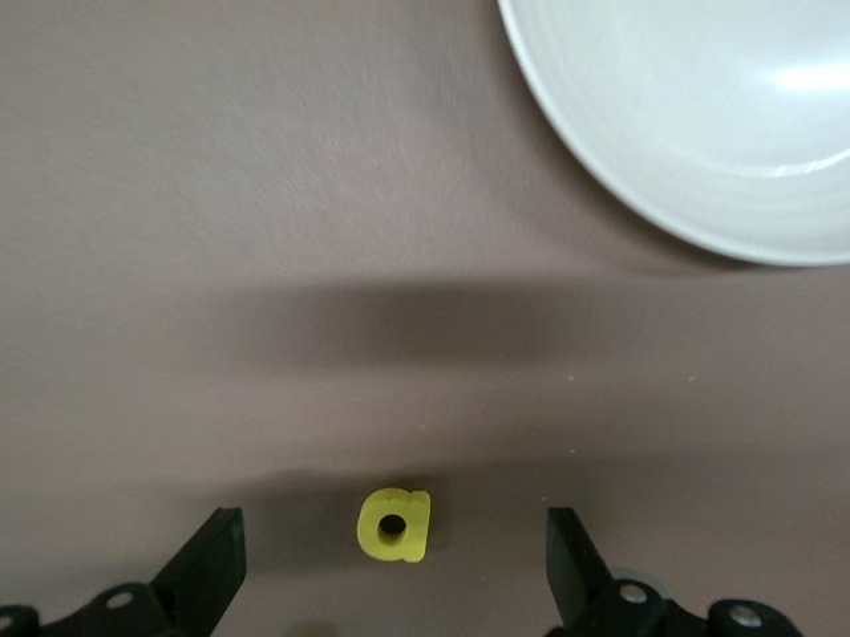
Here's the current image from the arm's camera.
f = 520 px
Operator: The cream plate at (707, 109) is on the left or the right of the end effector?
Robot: right
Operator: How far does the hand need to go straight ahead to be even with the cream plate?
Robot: 1.6 centimeters
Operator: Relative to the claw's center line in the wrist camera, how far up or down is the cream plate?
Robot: up: 13.2 centimeters
